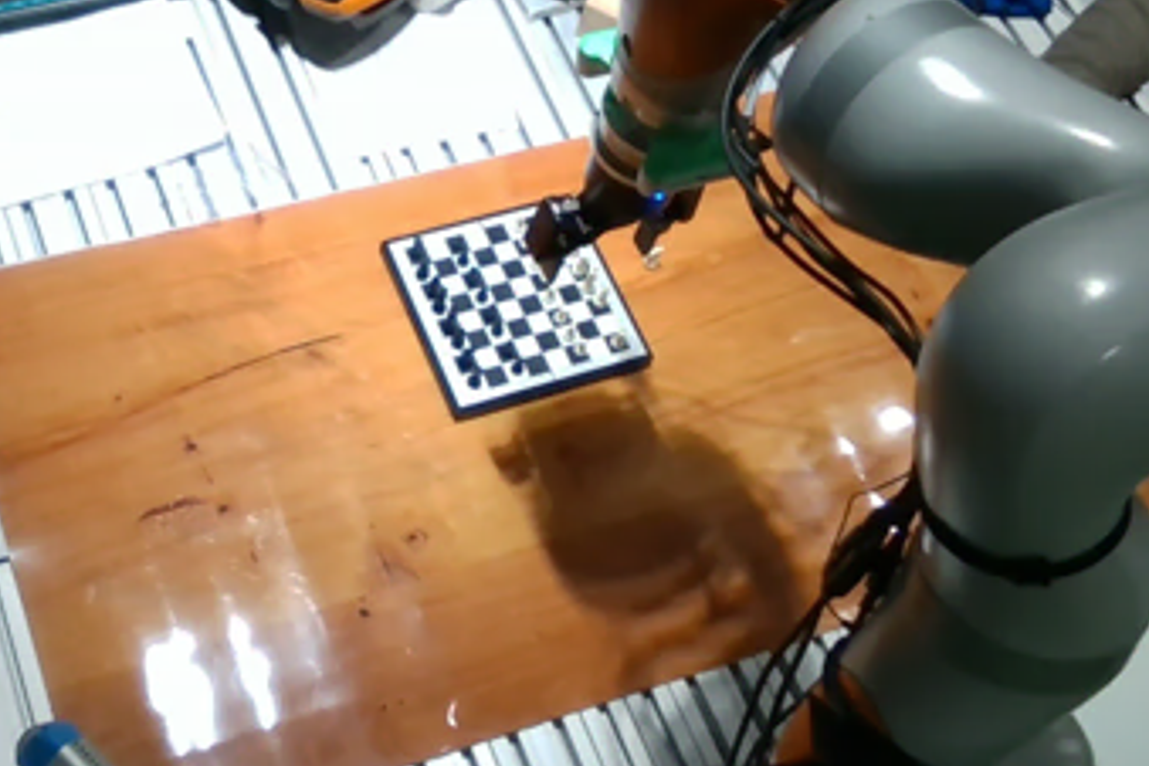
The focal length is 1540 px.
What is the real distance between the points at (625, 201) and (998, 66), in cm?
40.7
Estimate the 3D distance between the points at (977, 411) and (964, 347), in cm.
3.1
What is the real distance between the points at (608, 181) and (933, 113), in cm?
39.7
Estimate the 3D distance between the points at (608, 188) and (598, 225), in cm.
5.4
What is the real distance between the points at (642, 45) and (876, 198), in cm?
26.1
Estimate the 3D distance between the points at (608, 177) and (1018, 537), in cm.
51.6
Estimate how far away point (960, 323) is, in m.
0.732
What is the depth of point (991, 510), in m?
0.759
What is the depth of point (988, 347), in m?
0.716
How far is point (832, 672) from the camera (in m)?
0.958
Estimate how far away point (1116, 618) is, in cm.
81.5
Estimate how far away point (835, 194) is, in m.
0.866
